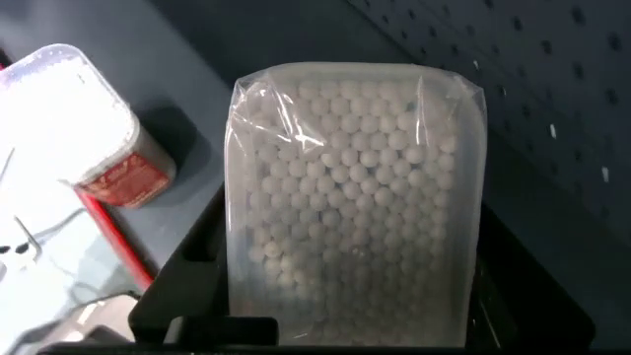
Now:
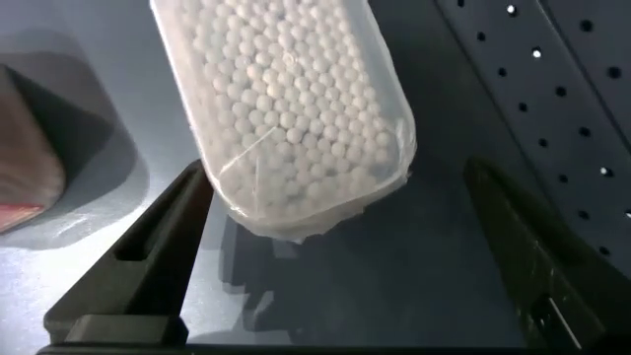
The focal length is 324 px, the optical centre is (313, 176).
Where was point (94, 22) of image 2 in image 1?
[176, 88]
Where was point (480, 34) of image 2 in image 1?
[402, 35]
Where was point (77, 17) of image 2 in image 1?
[168, 88]
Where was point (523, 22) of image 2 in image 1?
[416, 20]
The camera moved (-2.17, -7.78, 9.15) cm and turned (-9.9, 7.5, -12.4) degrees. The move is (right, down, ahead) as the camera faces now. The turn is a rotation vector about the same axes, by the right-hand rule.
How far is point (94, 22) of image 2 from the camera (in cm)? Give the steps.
Same point in image 1: (176, 88)
Lens distortion: small
With the camera's turn undone = (176, 88) rotated by (9.9, -7.5, 12.4) degrees = (143, -21)
Parallax in x = 143 - 94 = 49 px
Pixels from centre = 143 - 313 = -170 px
Depth = (focal length * move right - pixels from centre * move ahead) / parallax = (324 * (-2.17) - (-170) * 9.15) / 49 = (-703.08 - (-1555.5)) / 49 = 852.42 / 49 = 17.4 cm
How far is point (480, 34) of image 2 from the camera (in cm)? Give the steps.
Same point in image 1: (402, 35)
Lens distortion: small
With the camera's turn undone = (402, 35) rotated by (9.9, -7.5, 12.4) degrees = (399, -11)
Parallax in x = 399 - 480 = -81 px
Pixels from centre = 399 - 313 = 86 px
Depth = (focal length * move right - pixels from centre * move ahead) / parallax = (324 * (-2.17) - 86 * 9.15) / (-81) = (-703.08 - 786.9) / (-81) = -1489.98 / (-81) = 18.4 cm
